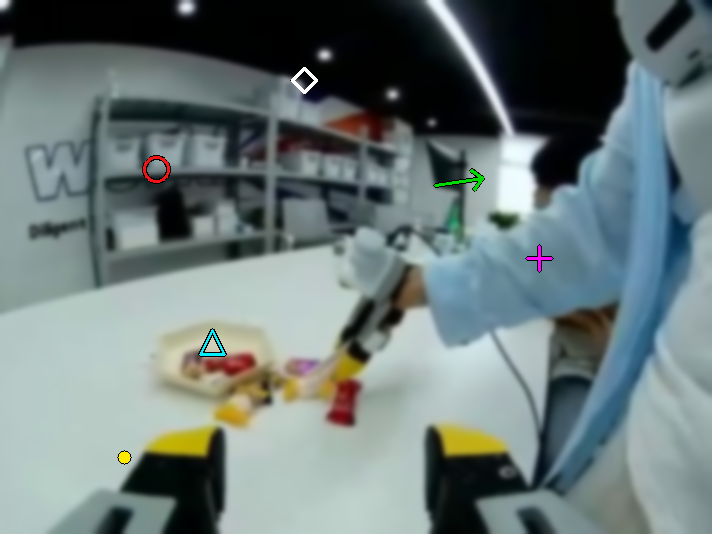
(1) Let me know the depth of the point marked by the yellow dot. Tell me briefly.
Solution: 0.22 meters, roughly.
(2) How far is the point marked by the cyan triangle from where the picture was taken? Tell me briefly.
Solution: That's 0.52 meters.
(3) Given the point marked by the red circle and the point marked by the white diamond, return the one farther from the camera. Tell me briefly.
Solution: I think the point marked by the white diamond.
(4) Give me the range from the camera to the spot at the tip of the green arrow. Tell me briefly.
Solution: Maybe 5.27 meters.
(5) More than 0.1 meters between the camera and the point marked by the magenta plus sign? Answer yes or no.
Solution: Yes.
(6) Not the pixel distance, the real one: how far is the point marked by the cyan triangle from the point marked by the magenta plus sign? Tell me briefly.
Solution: I'd say 0.54 meters.
